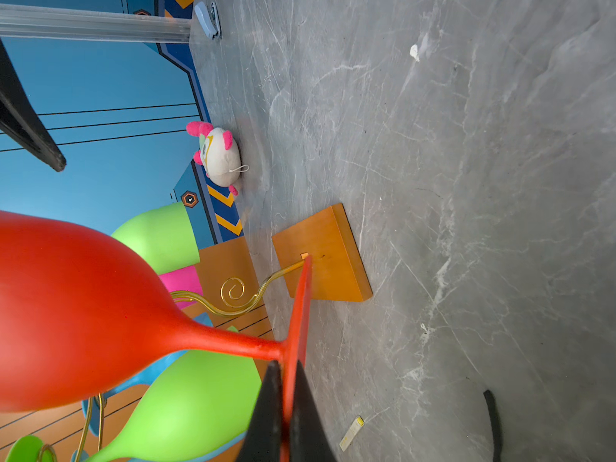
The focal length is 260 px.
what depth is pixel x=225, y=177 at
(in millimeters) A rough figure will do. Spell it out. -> Five hundred sixty-nine millimetres.
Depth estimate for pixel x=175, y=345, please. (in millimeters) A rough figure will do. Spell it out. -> One hundred four millimetres.
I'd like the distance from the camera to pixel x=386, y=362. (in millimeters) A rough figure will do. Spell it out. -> Three hundred fifty-seven millimetres.
